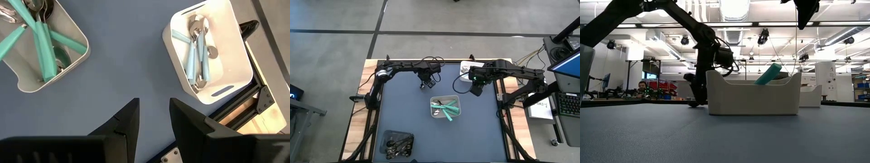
Q: lateral offset of the white tray at pixel (227, 81) from the end effector's fingertips. Tell me briefly.
Answer: Measured left/right from the fingertips, the white tray at pixel (227, 81) sits 19.5 cm right.
Am I, at my fingertips, closer than 17 cm to the pale-blue-handled spoons at pixel (205, 64)? True or false?
Answer: False
Along the gripper's pointing direction, how far is the fingertip plane from the white tray at pixel (227, 81)? Tell me briefly.
Answer: The axial distance from the jaws to the white tray at pixel (227, 81) is 24.5 cm.
